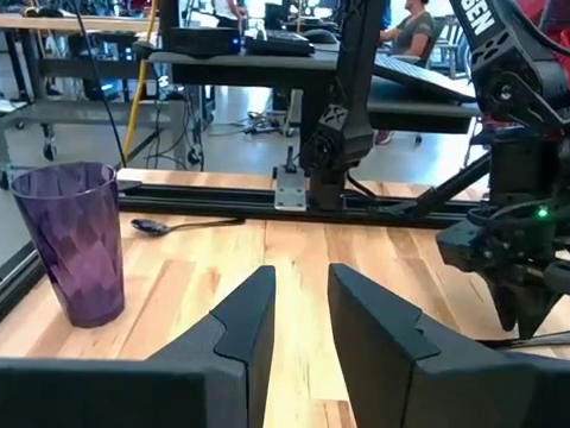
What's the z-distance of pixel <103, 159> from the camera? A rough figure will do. 2937 mm
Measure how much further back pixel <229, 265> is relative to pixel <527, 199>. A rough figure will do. 139 mm
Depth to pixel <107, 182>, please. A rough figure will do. 352 mm
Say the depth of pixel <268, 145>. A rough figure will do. 3388 mm
